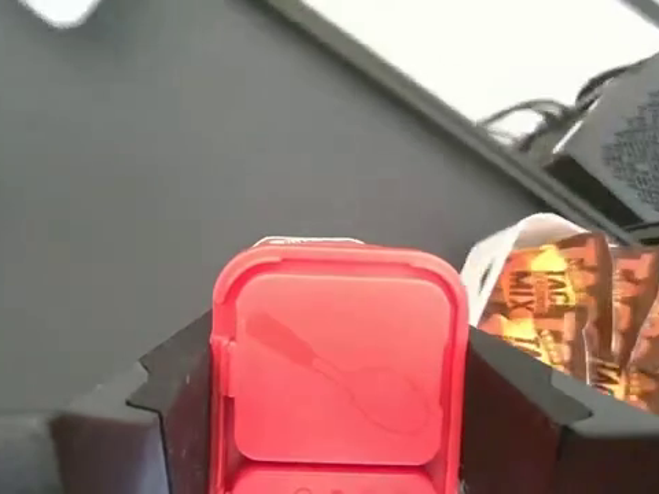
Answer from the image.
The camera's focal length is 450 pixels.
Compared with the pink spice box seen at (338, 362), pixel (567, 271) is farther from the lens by 24 centimeters.
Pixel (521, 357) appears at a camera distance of 8 centimeters.
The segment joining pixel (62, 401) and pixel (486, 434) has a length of 39 centimeters.
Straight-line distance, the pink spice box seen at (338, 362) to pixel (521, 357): 3 centimeters.
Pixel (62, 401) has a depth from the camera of 35 centimeters.
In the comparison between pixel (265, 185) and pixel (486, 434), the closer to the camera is pixel (486, 434).
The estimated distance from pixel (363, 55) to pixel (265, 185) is 15 centimeters.
